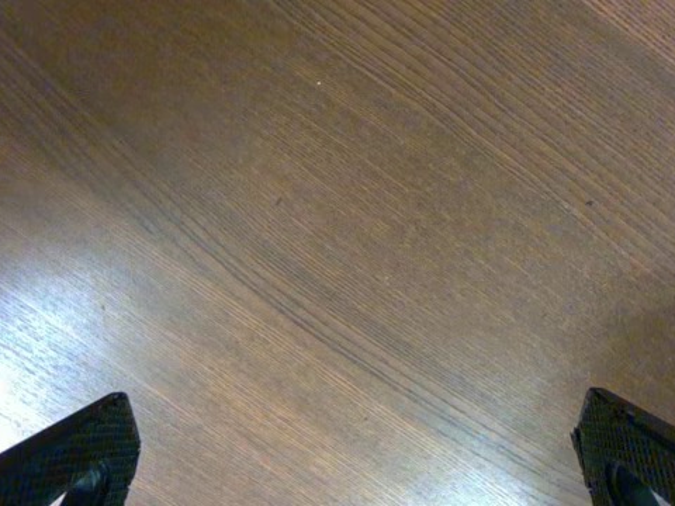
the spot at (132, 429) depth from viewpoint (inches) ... 3.8
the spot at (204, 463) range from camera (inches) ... 13.7
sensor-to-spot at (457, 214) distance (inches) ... 11.5
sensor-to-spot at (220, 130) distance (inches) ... 12.0
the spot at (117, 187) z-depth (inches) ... 12.7
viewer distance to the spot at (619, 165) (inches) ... 10.7
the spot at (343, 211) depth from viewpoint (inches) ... 11.9
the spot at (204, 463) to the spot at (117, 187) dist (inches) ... 8.3
